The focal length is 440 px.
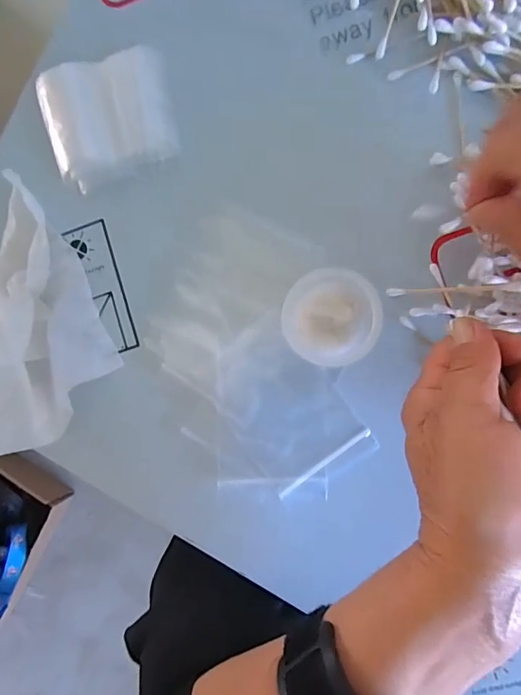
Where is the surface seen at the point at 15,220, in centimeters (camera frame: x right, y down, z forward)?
(-16.6, -8.6, 29.9)

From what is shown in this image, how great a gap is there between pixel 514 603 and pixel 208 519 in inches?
6.73

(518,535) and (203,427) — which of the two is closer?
(518,535)

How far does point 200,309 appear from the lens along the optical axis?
283 mm

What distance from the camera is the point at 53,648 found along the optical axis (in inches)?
31.07

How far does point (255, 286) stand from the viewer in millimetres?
278

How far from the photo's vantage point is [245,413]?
276mm

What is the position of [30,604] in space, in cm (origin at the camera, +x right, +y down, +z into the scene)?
(-40.4, 45.2, 77.6)

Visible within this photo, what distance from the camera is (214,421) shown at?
0.28 meters

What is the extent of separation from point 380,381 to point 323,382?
0.04m

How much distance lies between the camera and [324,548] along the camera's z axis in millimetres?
267

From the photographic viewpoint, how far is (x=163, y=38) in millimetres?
292

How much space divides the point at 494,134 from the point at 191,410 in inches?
8.49

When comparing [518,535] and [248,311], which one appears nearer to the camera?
[518,535]

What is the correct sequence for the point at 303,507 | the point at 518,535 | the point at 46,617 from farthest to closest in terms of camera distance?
1. the point at 46,617
2. the point at 303,507
3. the point at 518,535

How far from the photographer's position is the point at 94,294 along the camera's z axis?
0.30 meters

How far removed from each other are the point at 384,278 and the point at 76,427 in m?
0.22

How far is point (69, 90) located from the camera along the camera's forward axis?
293 mm

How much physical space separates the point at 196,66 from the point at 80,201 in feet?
0.38

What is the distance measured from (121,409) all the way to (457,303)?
22.0 cm

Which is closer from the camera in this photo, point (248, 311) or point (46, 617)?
point (248, 311)

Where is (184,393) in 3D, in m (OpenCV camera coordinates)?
(-0.048, 0.029, 0.280)

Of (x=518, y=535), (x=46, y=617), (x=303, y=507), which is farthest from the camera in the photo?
(x=46, y=617)
